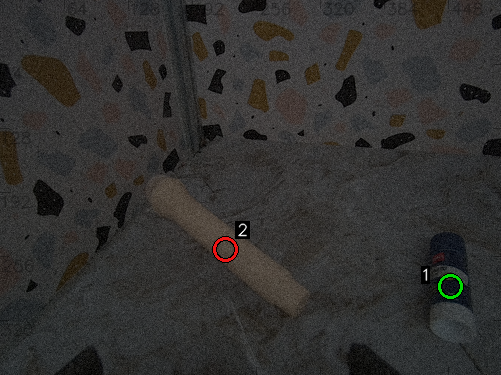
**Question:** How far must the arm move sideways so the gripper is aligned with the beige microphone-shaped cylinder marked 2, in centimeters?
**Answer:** right by 0.4 centimetres

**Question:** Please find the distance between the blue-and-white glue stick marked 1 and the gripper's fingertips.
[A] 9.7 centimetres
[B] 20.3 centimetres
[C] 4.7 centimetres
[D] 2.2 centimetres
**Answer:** B

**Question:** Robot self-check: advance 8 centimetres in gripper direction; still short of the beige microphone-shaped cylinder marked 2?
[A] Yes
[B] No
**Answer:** A

